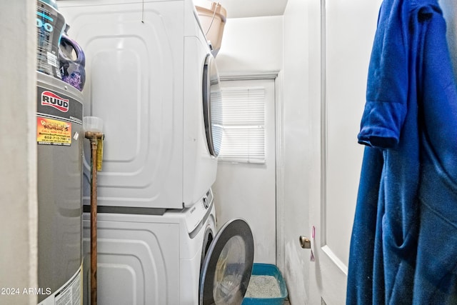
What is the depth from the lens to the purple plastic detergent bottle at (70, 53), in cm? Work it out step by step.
Opposite edges: (68, 25), (70, 84)
Actual size across the view ~ 22.1 cm
Size in the image = sqrt((70 - 68)**2 + (84 - 25)**2) = 59 px
Focal length ~ 200 px
Distance from the camera = focal length * actual size / size in the image = 200 * 22.1 / 59 = 74.9 cm
